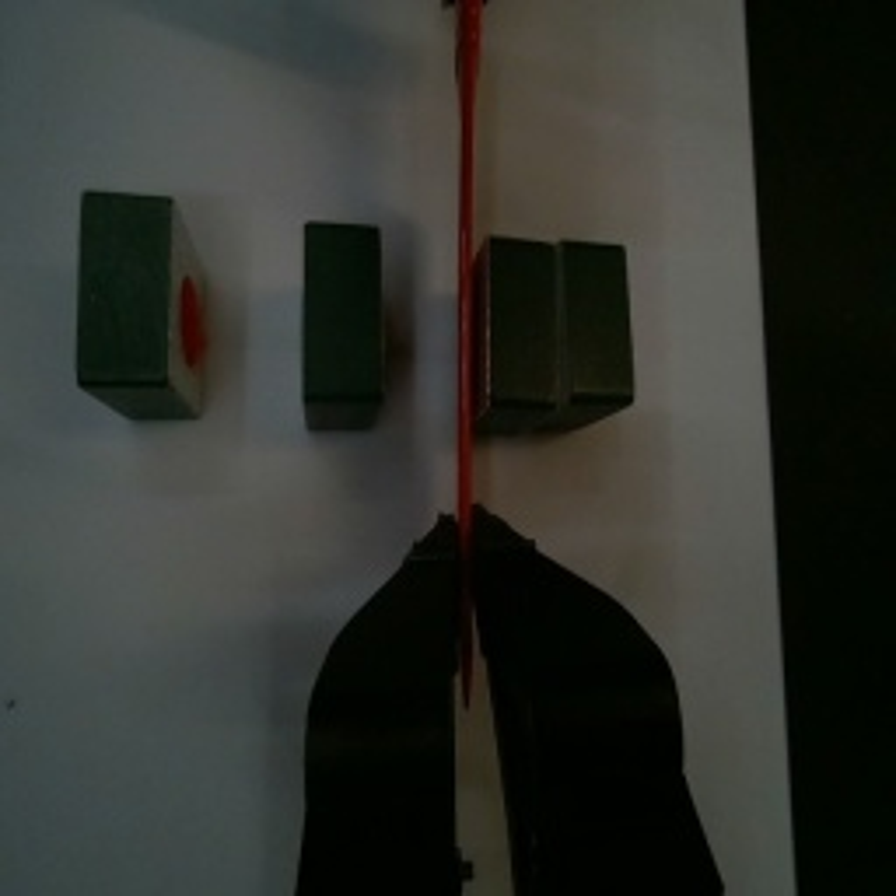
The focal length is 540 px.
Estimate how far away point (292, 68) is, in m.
0.16
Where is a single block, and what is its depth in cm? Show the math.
Location: (348, 323)
Endpoints: (306, 325), (383, 325)
Span in the image = 383 - 306 = 77 px
True span: about 1.7 cm
Distance from the camera = focal length * true span / span in the image = 540 * 1.7 / 77 = 11.9 cm
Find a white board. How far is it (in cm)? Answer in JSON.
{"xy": [250, 561], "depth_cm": 14.1}
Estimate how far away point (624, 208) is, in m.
0.17
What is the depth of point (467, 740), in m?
0.14
